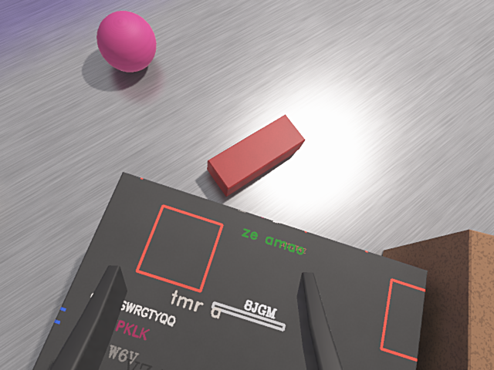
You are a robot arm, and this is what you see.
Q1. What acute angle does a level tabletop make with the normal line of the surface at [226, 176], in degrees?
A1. 90 degrees

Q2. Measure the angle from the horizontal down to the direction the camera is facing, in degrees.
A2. 71 degrees

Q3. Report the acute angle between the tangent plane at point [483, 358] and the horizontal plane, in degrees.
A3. 0 degrees

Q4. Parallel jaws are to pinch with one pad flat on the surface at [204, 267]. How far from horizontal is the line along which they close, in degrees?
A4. 90 degrees

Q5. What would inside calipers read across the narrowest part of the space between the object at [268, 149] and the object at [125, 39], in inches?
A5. 3.6 inches

